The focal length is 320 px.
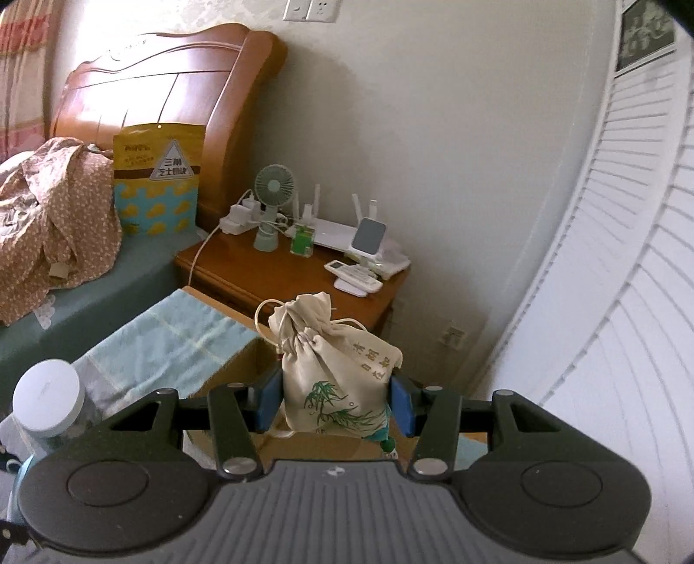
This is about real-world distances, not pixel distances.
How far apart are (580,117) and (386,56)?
1.689ft

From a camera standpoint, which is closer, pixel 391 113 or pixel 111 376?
pixel 111 376

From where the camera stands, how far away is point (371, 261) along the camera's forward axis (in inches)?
30.39

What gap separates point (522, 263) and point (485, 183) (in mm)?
230

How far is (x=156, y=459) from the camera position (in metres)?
0.05

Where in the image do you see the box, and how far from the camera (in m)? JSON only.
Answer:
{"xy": [243, 369], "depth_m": 0.354}

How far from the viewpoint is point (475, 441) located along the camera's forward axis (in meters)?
0.37

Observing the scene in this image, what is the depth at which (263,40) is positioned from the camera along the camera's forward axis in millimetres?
669

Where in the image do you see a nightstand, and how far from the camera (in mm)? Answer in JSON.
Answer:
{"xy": [278, 278], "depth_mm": 704}

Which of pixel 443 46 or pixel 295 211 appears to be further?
pixel 295 211

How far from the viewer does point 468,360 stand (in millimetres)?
949

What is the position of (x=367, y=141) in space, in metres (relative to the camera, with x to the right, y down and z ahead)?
(0.082, -0.423, 0.802)

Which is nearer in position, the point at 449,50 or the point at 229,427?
the point at 229,427

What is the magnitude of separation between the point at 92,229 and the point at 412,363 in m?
1.05

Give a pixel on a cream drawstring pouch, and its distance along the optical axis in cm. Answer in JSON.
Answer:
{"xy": [334, 382], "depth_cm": 11.7}

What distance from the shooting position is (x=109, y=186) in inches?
25.93

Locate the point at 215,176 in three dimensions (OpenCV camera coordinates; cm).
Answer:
(-32.9, -33.1, 79.5)

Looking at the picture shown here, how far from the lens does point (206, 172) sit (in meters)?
0.80

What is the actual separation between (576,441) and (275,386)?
0.312 feet

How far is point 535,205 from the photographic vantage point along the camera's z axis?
26.92 inches
